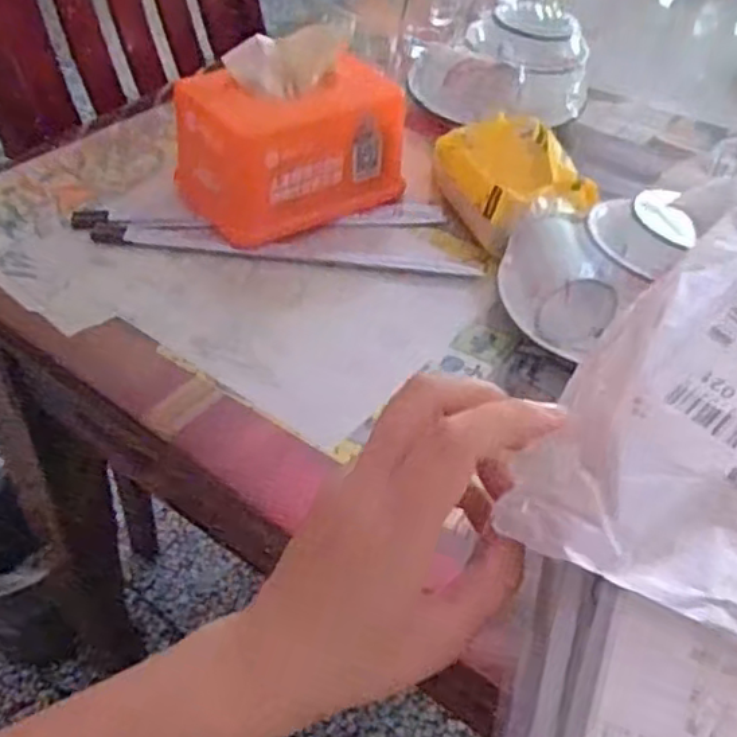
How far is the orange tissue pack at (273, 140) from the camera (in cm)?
62.4
